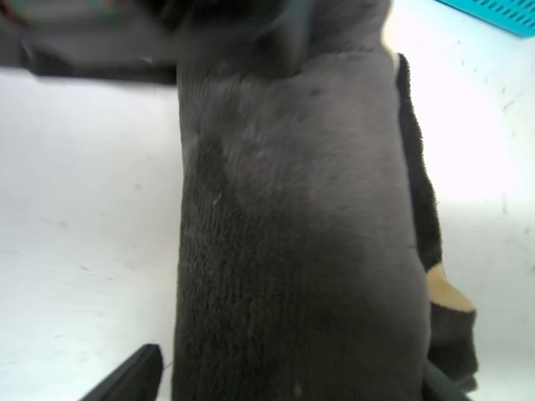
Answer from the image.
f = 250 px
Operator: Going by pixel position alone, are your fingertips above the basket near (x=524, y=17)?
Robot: No.
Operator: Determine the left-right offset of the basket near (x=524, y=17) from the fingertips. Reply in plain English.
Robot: Probably 27.6 centimeters right.
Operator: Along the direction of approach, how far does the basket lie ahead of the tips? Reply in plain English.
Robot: The basket is 27.2 centimeters ahead.
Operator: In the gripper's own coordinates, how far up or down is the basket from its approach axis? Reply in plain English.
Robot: Approximately 15.2 centimeters up.
